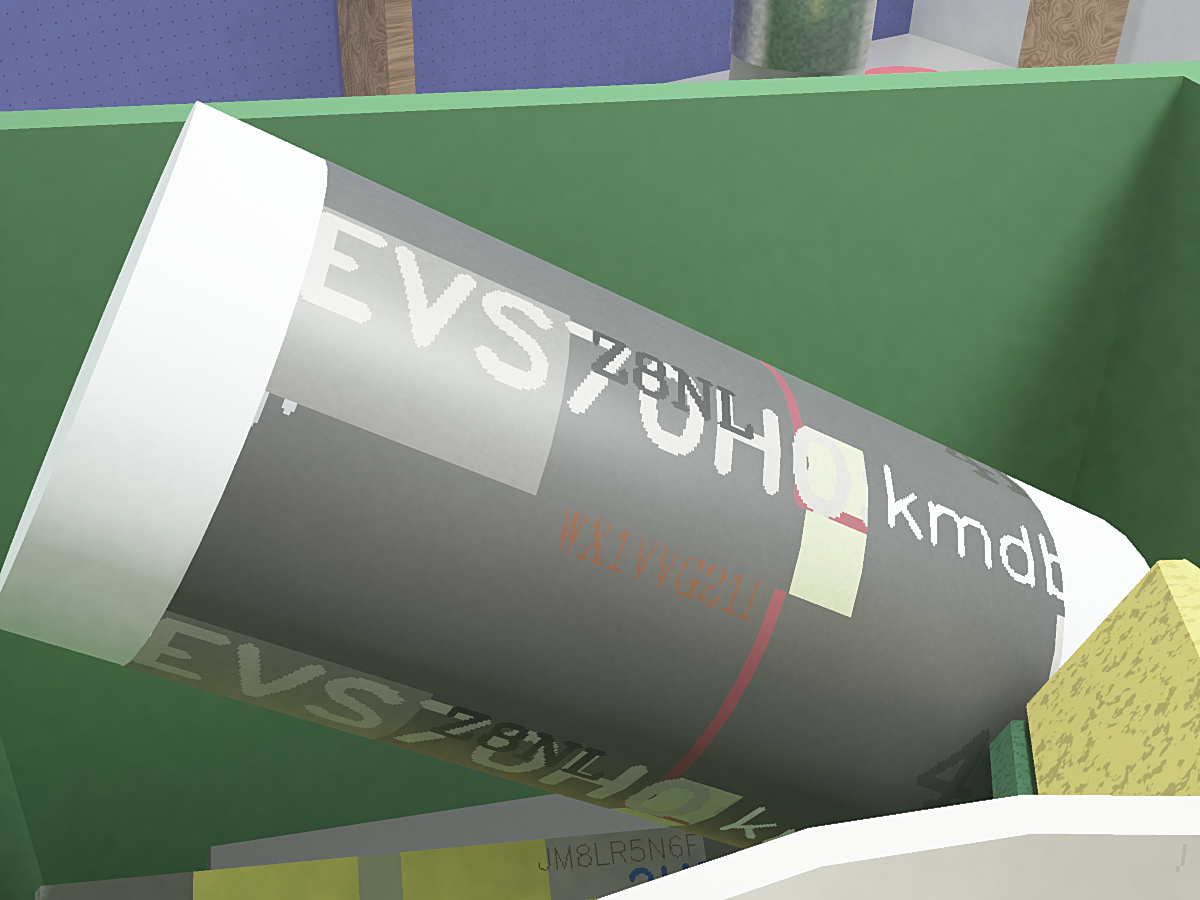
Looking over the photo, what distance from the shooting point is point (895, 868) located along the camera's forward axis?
9.8cm

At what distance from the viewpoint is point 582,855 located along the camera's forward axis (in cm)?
21.4

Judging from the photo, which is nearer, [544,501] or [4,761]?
[544,501]

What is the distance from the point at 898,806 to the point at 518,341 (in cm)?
7.6

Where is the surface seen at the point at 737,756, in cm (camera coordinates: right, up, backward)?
(1.6, -3.6, -15.7)

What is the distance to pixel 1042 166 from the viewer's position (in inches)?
10.43

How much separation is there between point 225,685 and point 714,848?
0.101 m

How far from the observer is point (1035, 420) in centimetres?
30.0

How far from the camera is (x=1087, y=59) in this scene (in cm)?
309.2

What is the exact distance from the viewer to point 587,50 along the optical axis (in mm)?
3508

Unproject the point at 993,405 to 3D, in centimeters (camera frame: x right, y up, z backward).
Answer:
(8.7, 1.0, -29.5)

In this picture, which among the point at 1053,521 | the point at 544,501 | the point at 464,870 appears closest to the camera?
the point at 544,501

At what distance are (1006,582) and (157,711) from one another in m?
0.192

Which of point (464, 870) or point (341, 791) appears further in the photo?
point (341, 791)

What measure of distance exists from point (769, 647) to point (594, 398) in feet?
0.115

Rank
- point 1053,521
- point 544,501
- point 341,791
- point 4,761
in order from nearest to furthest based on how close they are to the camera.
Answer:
point 544,501, point 1053,521, point 4,761, point 341,791

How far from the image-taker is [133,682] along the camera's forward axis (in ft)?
0.924

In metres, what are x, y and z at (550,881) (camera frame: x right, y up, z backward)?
(-0.008, -0.068, -0.211)

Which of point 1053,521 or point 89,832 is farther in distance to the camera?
point 89,832

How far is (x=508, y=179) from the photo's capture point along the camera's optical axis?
0.790 feet

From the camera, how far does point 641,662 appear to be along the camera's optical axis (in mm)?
148

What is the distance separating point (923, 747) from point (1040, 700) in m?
0.015
